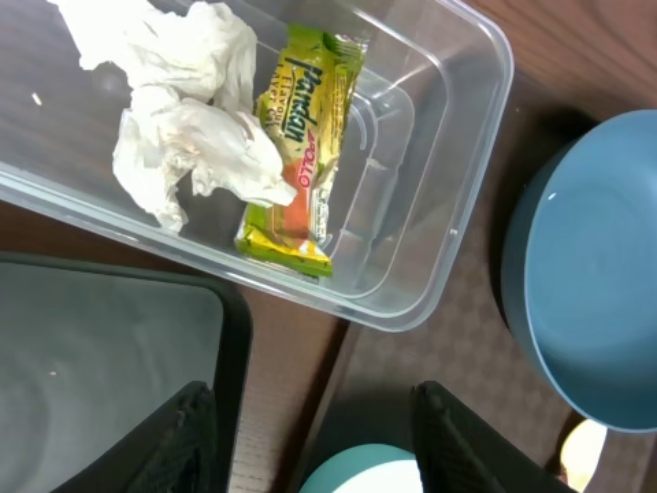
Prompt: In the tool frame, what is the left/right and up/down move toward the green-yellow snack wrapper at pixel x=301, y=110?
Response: 4 millimeters left, 34 millimeters up

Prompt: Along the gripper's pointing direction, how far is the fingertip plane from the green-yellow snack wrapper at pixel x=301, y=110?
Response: 169 millimeters

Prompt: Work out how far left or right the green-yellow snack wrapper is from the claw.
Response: 4 millimeters left

